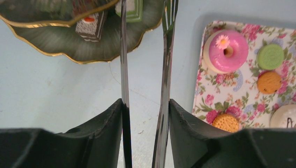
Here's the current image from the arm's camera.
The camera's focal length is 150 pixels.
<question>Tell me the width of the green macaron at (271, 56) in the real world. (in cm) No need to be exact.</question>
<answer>5 centimeters</answer>
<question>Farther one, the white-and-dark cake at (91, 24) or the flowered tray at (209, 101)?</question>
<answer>the flowered tray</answer>
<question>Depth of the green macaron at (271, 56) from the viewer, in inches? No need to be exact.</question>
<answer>10 inches</answer>
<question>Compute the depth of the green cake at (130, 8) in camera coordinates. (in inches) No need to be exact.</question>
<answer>8 inches</answer>
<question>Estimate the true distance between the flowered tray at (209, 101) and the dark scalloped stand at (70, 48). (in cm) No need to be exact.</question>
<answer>24 centimeters</answer>
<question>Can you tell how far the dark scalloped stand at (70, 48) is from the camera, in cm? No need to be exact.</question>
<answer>21 centimeters</answer>
